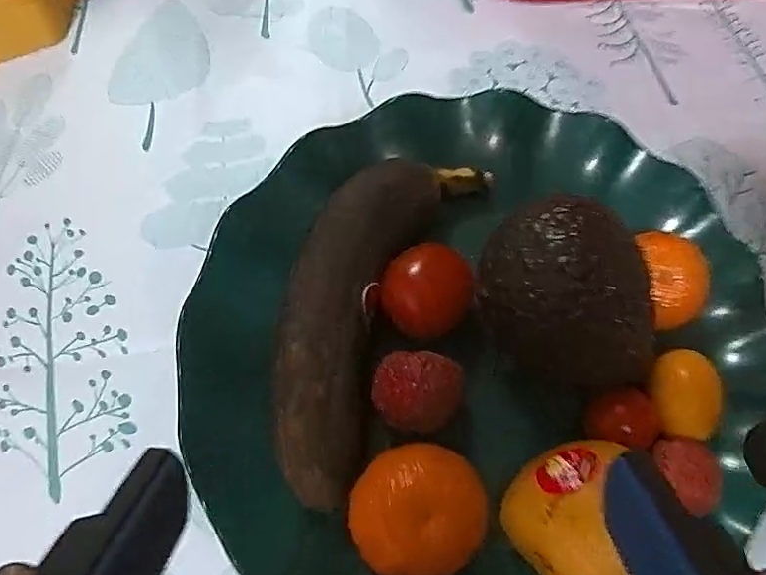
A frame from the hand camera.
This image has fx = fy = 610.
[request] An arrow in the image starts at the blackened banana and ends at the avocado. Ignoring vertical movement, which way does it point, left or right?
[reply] right
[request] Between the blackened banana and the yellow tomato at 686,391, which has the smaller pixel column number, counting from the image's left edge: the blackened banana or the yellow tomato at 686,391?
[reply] the blackened banana
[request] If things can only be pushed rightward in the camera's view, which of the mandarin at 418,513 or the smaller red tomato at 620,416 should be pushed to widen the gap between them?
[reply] the smaller red tomato
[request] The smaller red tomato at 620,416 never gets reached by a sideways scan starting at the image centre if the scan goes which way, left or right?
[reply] left
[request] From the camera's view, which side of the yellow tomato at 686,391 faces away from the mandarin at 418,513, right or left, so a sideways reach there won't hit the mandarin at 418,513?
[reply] right
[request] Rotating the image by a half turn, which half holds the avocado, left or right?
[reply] left
